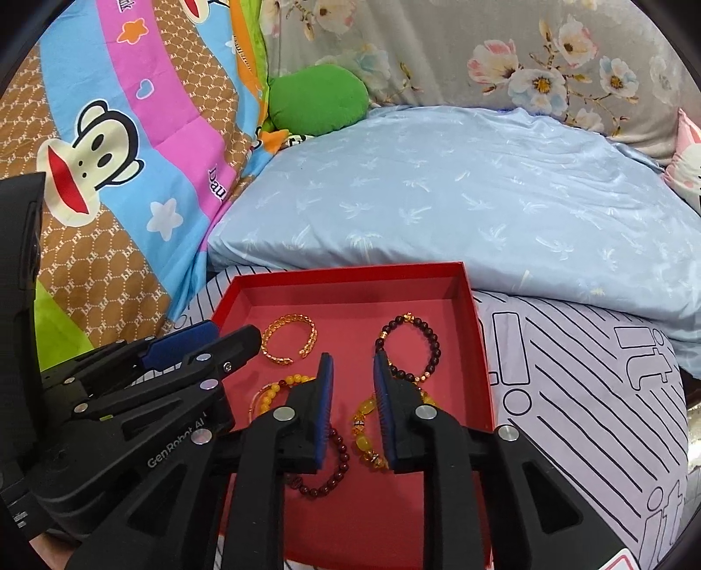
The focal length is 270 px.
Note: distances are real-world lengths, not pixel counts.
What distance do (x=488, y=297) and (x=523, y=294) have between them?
0.040 metres

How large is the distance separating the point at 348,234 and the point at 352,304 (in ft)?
0.278

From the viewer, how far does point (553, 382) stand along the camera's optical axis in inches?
6.91

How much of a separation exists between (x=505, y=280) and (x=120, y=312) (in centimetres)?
45.1

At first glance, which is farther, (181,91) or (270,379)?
(181,91)

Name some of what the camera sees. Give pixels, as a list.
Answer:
- dark red bracelet (338, 456)
- striped sheet (592, 395)
- amber bracelet (366, 421)

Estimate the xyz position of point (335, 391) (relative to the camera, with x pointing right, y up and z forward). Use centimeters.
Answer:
(-1.4, -8.1, 22.0)

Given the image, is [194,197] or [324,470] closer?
[324,470]

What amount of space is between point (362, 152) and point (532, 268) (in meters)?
0.432

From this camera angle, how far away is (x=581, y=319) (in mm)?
205

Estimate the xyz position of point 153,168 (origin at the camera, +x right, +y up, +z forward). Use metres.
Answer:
(-0.308, 0.196, 0.303)

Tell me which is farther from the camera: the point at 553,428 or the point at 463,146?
the point at 463,146

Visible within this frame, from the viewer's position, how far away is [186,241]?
0.358 meters

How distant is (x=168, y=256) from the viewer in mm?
327

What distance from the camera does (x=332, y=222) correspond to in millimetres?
334

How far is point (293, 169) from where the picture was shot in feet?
1.687

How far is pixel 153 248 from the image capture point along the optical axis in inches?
11.82

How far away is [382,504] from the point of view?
147mm
